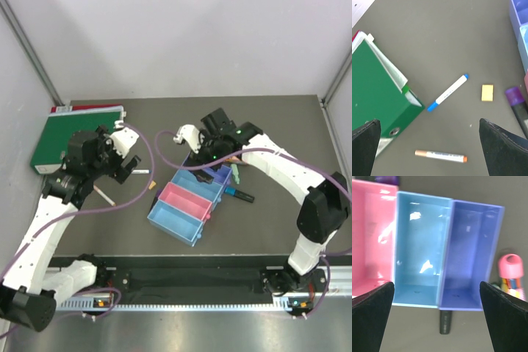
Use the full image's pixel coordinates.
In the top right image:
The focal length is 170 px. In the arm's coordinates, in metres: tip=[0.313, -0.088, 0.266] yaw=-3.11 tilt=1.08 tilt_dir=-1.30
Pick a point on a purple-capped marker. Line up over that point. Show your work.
Purple-capped marker: pixel (520, 112)
Going straight down, the gripper lands at: (476, 126)
Error right in the picture ≈ 0.085 m
Error up in the picture ≈ 0.024 m
Picture right, in the arm's axes = (cos(yaw), sin(yaw)) = (cos(-3.11), sin(-3.11)) = (-1.000, -0.032)
Picture up, in the arm's axes = (-sin(yaw), cos(yaw)) = (0.032, -1.000)
Move = error right × picture right + error up × picture up = 0.085 × (-1.000, -0.032) + 0.024 × (0.032, -1.000) = (-0.084, -0.027) m
New position = tip + move = (0.313, -0.088) + (-0.084, -0.027) = (0.229, -0.115) m
Distance to move = √((-0.084)² + (-0.027)²) = 0.088 m
Lined up before the move (within 0.02 m)? 0.088 ≥ 0.02, so no
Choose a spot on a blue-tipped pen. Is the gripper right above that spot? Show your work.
Blue-tipped pen: pixel (447, 92)
Going straight down, the gripper lands at: (476, 126)
Error right in the picture ≈ -0.063 m
Error up in the picture ≈ 0.079 m
Picture right, in the arm's axes = (cos(yaw), sin(yaw)) = (cos(-3.11), sin(-3.11)) = (-1.000, -0.032)
Picture up, in the arm's axes = (-sin(yaw), cos(yaw)) = (0.032, -1.000)
Move = error right × picture right + error up × picture up = -0.063 × (-1.000, -0.032) + 0.079 × (0.032, -1.000) = (0.066, -0.077) m
New position = tip + move = (0.313, -0.088) + (0.066, -0.077) = (0.379, -0.165) m
Distance to move = √(0.066² + (-0.077)²) = 0.101 m
Lined up (within 0.02 m)? 0.101 ≥ 0.02, so no
